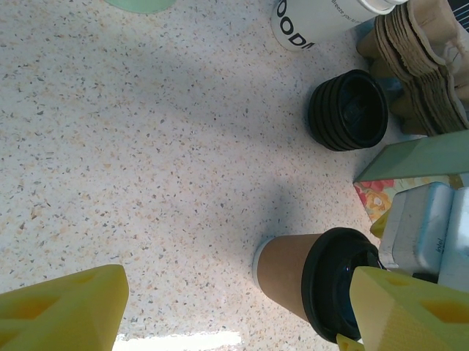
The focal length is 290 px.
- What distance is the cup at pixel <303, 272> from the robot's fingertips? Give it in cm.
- 13.7 cm.
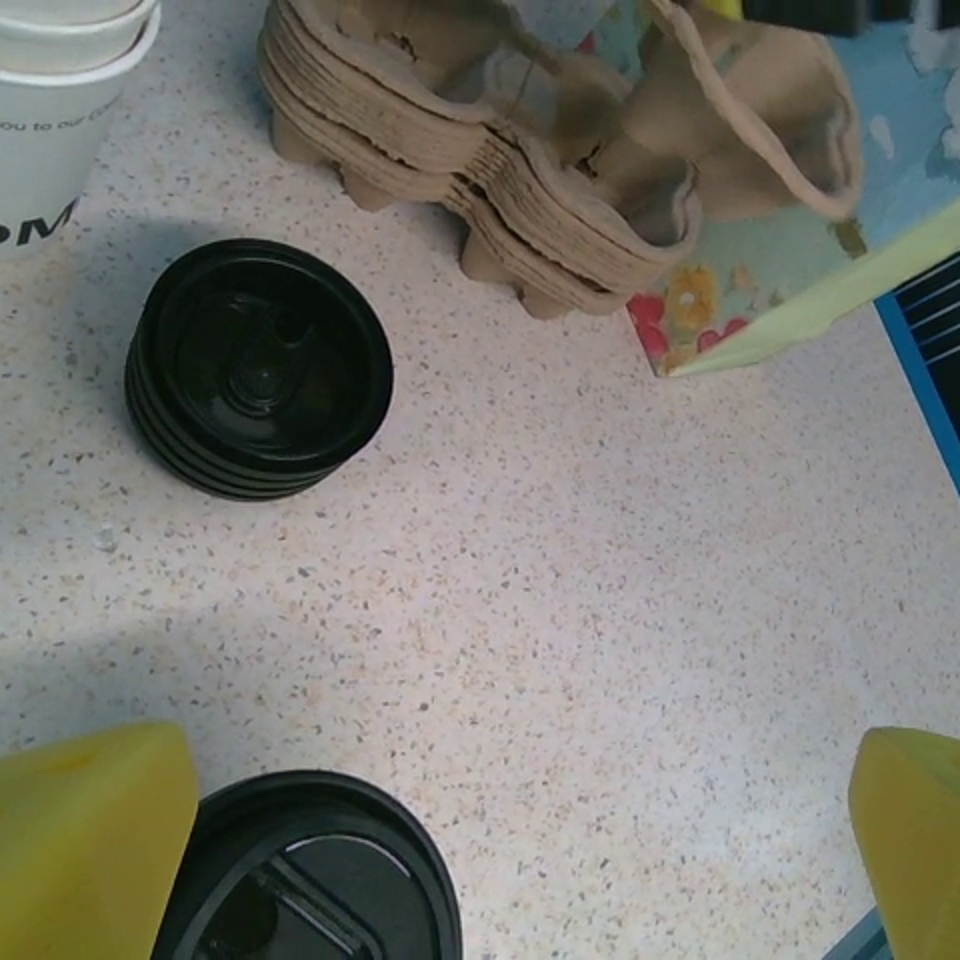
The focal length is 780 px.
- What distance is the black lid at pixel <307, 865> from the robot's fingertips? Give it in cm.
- 11.5 cm.
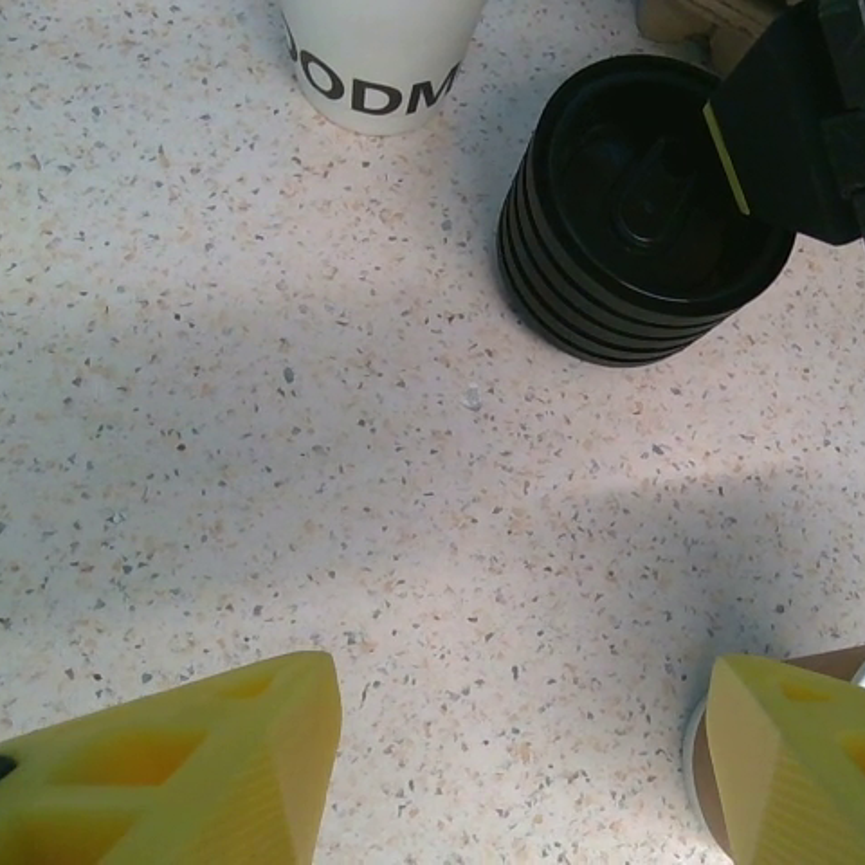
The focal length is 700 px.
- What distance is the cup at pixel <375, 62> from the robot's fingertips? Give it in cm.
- 21.7 cm.
